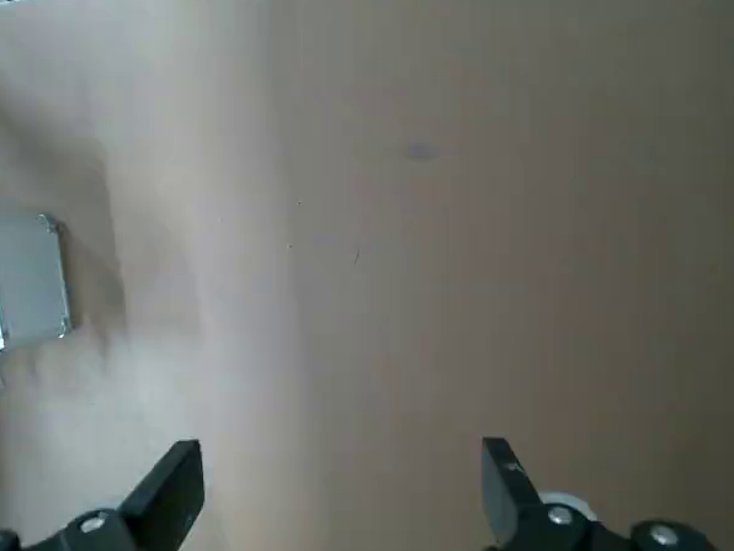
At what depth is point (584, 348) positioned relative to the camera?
59.7 cm

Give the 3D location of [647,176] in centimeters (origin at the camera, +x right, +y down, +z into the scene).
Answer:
(34.2, -12.0, 57.4)

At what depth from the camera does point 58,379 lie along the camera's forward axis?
2.133 feet

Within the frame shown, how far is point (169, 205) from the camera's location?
0.618 metres

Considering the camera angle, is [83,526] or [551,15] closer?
[83,526]

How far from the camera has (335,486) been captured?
2.079ft

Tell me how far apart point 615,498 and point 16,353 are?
0.821m

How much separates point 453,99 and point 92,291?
531 mm

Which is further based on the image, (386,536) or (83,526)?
(386,536)

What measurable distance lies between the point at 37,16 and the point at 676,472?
1.003 meters

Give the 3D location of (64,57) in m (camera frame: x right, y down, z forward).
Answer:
(-0.388, -0.280, 0.612)

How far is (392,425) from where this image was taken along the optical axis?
62.2cm

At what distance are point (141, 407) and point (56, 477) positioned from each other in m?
0.164

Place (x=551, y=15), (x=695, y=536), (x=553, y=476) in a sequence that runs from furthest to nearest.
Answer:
(x=553, y=476)
(x=551, y=15)
(x=695, y=536)

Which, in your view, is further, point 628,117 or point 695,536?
point 628,117

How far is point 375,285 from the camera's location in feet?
1.997

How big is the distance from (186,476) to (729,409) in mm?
694

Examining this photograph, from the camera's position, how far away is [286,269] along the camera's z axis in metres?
0.615

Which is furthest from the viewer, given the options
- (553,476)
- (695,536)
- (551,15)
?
(553,476)

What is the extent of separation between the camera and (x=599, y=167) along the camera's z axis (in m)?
0.577

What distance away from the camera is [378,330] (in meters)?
0.613

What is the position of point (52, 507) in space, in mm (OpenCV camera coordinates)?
(-439, 324, 666)

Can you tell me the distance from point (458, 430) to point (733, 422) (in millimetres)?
344
